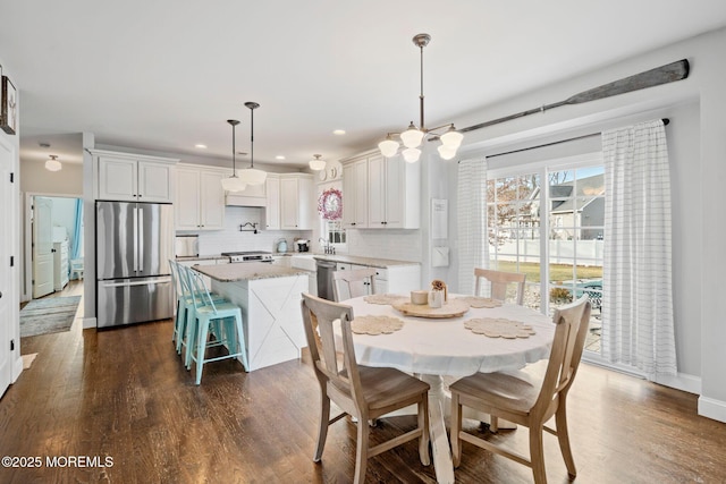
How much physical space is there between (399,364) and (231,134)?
13.6 ft

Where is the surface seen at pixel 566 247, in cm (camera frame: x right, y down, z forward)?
(203, 6, 359)

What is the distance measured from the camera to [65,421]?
2.41m

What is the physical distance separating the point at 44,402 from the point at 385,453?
2573 millimetres

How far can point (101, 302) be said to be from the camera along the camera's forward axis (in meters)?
4.69

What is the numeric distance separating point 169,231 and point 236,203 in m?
1.29

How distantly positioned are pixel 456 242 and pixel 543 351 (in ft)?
9.43

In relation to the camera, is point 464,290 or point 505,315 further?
point 464,290

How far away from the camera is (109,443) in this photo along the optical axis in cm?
216

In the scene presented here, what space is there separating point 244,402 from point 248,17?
8.61 feet

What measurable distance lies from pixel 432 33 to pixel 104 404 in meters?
3.51

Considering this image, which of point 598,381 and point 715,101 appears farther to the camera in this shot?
point 598,381

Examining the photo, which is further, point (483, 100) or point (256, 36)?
point (483, 100)

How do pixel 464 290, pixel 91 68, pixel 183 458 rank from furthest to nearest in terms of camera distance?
pixel 464 290 > pixel 91 68 > pixel 183 458

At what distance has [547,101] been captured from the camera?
3.22 m

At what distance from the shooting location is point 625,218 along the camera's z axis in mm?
2992

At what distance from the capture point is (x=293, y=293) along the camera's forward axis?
362cm

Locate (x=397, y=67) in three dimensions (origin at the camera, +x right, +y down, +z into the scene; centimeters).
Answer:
(27, -138, 284)

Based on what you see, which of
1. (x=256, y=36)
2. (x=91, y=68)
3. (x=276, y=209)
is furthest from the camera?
(x=276, y=209)

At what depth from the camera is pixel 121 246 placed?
15.7 feet

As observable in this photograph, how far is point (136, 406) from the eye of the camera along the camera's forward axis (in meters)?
2.61

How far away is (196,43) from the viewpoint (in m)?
2.49

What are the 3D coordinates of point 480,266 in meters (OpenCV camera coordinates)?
(1.36, 0.29, 4.15)
